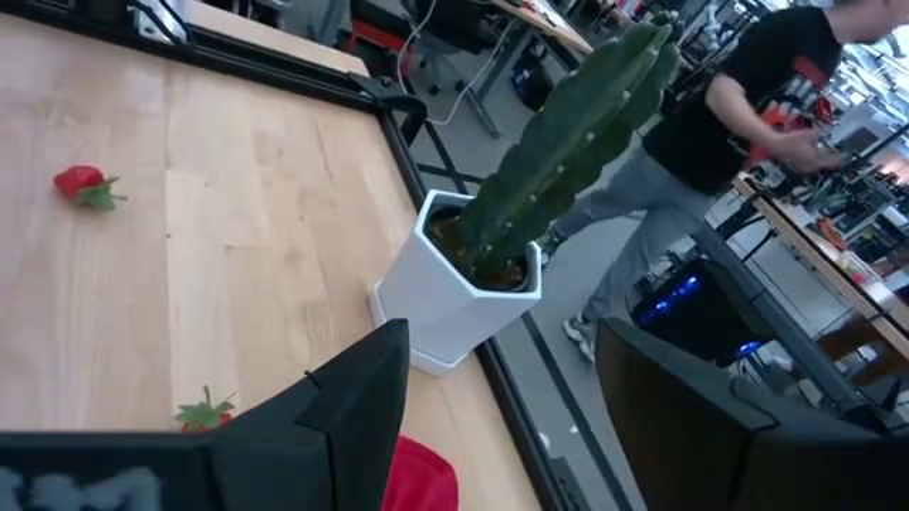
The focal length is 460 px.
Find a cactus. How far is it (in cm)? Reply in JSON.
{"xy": [604, 100], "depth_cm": 31.7}
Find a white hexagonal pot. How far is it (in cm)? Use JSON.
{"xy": [456, 312], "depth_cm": 39.4}
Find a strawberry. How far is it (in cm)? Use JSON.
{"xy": [83, 185], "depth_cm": 38.1}
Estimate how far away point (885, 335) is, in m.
1.789
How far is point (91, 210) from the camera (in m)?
0.394
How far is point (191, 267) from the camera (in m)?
0.409
